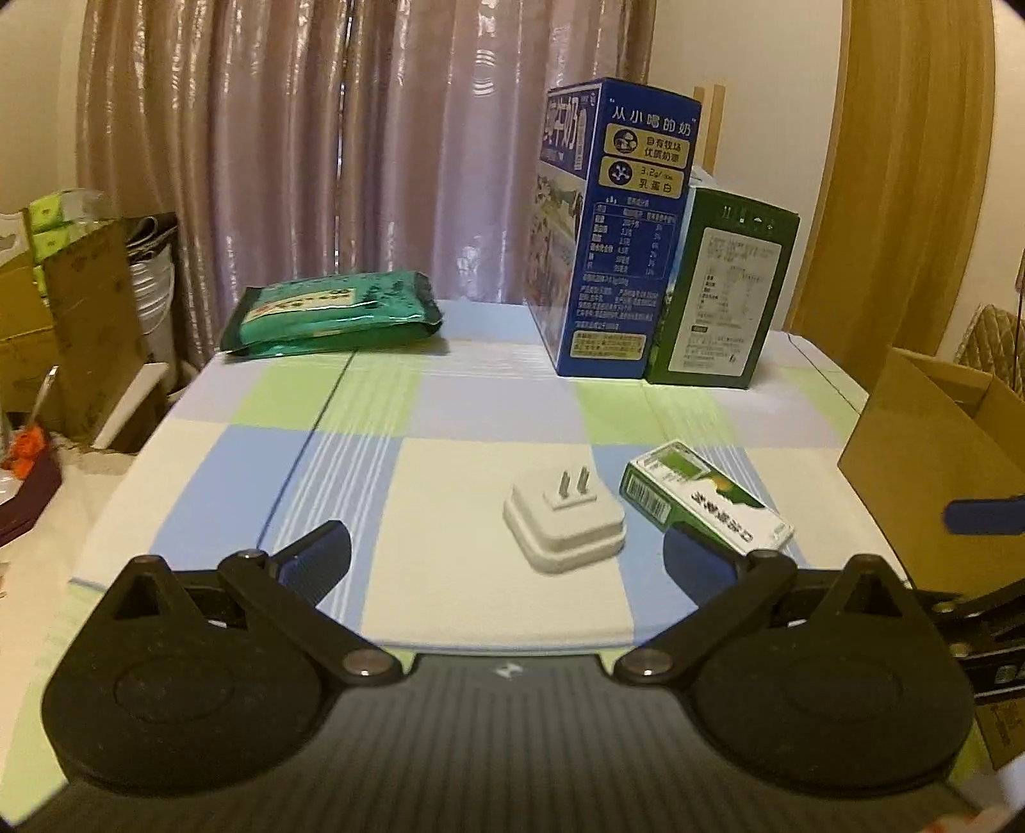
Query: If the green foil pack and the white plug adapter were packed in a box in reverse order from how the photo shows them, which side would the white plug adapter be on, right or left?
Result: left
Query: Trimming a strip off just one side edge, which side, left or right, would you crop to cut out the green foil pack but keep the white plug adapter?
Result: left
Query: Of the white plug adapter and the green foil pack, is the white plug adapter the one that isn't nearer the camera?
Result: no
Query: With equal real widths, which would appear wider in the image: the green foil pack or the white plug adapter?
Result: the white plug adapter
